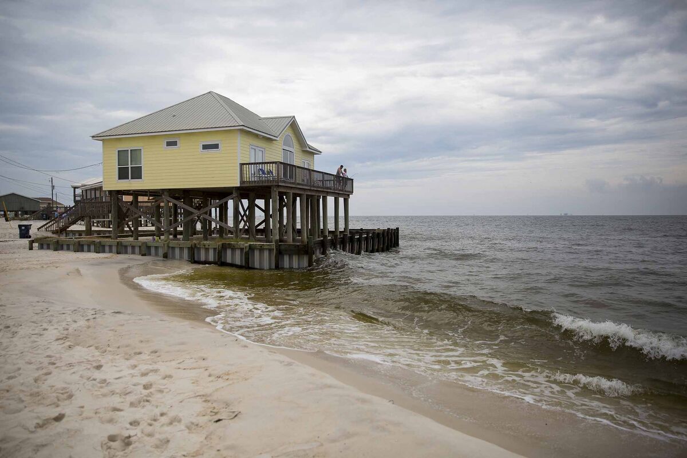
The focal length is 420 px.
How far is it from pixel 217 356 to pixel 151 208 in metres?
28.2

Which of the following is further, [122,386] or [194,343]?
[194,343]

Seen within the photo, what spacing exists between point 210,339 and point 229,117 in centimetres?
1604

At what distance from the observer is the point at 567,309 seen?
13.7 m

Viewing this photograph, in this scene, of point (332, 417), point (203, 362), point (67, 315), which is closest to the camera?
point (332, 417)

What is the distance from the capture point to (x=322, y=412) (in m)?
4.77

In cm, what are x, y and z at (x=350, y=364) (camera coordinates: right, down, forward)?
(11, 230, 713)

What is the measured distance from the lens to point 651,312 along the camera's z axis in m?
13.4

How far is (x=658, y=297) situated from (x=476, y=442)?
49.9 ft

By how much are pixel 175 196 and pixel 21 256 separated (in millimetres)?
7861

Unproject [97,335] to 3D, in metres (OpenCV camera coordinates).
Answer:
(-4.30, 1.87, 7.39)

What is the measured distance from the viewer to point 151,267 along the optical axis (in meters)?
18.7

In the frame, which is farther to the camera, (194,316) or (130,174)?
(130,174)

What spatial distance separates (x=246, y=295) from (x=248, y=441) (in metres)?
10.1

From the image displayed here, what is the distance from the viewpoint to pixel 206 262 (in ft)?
69.8

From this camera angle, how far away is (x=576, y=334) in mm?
10234

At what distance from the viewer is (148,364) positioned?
6.08 meters

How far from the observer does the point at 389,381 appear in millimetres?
6457

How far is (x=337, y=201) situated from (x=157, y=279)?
14.9 m

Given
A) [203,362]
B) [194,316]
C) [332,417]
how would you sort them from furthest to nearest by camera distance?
[194,316]
[203,362]
[332,417]

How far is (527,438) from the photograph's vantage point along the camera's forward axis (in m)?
4.97

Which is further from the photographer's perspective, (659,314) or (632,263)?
(632,263)

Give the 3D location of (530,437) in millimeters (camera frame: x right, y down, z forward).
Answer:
(2217, 2468, 5008)
